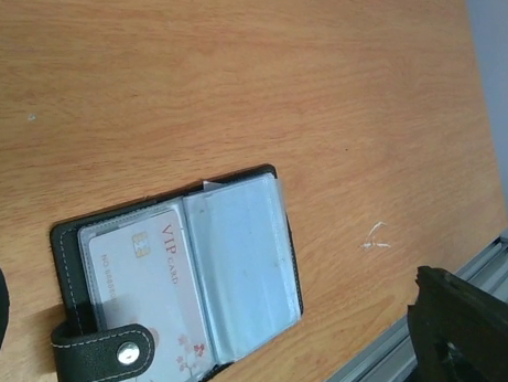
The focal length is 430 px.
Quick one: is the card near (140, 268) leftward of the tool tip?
Yep.

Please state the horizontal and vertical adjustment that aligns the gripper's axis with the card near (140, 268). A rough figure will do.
It's 3 centimeters to the left and 8 centimeters down in the gripper's frame.

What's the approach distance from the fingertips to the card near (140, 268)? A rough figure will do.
9 centimeters ahead.

